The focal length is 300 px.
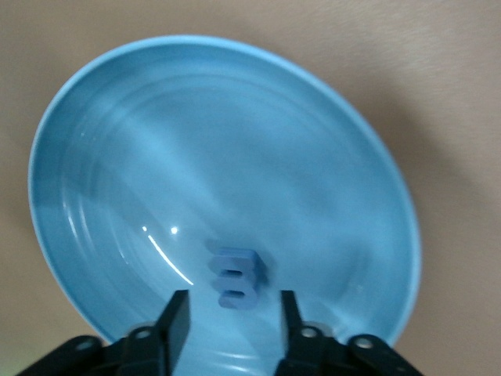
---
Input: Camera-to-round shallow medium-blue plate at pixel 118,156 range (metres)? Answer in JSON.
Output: {"estimate_m": 0.162}
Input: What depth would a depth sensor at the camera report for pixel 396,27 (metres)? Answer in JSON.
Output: {"estimate_m": 0.120}
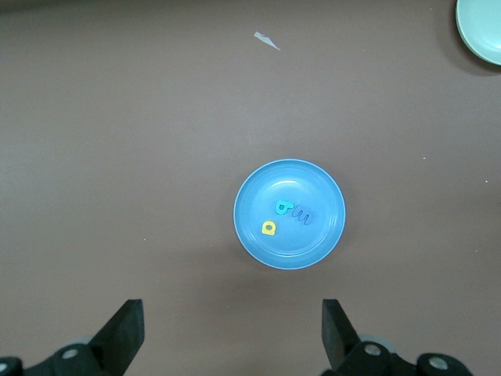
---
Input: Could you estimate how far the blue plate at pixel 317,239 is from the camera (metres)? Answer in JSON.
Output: {"estimate_m": 0.550}
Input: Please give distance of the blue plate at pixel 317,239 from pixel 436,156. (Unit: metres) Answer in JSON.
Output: {"estimate_m": 0.264}
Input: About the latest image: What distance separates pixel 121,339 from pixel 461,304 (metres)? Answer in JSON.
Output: {"estimate_m": 0.640}
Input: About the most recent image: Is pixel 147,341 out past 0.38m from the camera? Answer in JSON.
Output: {"estimate": true}
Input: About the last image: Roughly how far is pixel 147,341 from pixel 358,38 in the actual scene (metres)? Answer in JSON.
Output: {"estimate_m": 0.693}
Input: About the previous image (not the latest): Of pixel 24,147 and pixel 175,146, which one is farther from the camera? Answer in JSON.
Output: {"estimate": "pixel 24,147"}
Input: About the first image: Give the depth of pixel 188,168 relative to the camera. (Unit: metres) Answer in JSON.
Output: {"estimate_m": 0.156}
